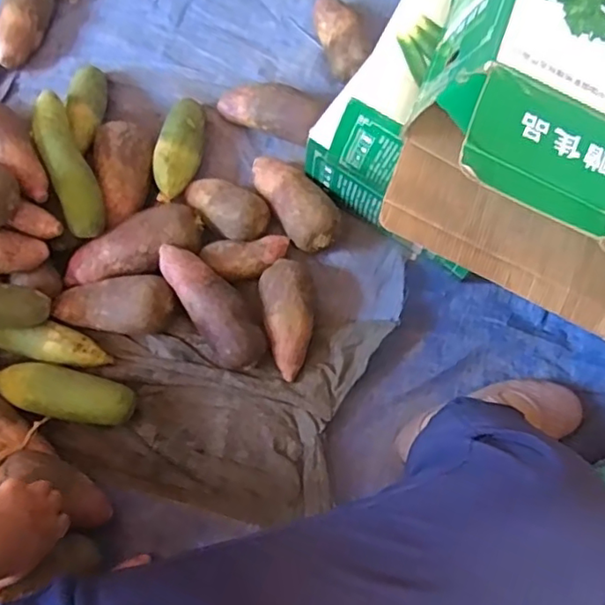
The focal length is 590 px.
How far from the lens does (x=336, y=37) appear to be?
2.970 feet

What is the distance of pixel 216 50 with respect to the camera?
98.8 centimetres

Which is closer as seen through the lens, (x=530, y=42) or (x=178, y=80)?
(x=530, y=42)

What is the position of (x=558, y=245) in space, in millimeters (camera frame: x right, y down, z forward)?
(264, -58, 616)

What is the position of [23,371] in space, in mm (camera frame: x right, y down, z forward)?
(-367, 90, 757)

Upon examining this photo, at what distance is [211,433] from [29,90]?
0.644 metres

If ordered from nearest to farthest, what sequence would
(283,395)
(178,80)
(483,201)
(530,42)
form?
(530,42) → (483,201) → (283,395) → (178,80)

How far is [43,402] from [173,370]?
0.559 feet

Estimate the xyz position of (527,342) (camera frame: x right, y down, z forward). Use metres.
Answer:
(0.306, 0.055, 0.805)

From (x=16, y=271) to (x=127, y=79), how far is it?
388 millimetres

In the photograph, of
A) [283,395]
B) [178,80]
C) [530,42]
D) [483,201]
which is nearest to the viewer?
[530,42]

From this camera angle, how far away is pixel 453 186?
589 mm

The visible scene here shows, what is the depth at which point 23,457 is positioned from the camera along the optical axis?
684 millimetres

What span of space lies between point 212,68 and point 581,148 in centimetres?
68.6

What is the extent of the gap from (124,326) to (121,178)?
0.694 ft

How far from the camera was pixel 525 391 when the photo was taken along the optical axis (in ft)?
2.483

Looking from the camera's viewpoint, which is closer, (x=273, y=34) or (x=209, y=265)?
(x=209, y=265)

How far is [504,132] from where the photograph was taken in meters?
0.451

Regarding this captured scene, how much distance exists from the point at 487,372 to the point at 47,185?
645 mm

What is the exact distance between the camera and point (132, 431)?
762mm

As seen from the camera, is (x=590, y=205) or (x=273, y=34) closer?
(x=590, y=205)

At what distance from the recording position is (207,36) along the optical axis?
3.265 ft

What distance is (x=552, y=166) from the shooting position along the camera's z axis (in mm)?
459
